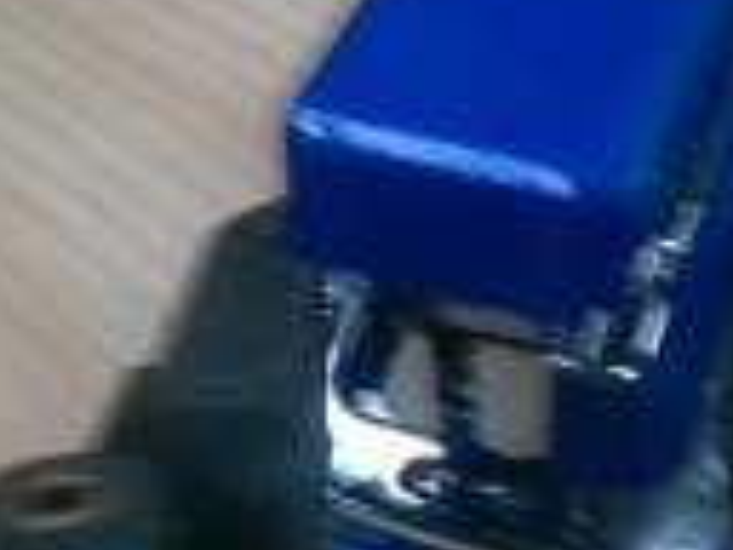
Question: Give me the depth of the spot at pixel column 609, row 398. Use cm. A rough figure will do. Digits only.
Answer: 9

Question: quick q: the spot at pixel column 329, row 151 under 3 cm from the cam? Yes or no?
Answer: no

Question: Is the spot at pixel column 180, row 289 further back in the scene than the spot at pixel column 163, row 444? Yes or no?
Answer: yes

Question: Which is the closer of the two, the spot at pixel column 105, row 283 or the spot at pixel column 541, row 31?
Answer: spot at pixel column 541, row 31

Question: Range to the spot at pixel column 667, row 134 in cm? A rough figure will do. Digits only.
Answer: 7

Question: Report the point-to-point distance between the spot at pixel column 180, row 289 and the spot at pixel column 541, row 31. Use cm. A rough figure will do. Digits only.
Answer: 9

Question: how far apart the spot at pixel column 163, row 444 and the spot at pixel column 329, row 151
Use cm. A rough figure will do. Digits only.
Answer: 2

